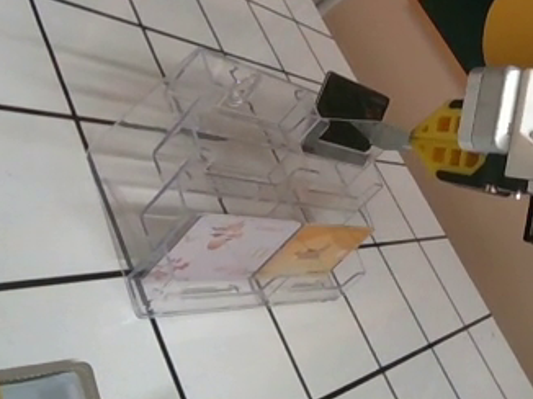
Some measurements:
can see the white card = true
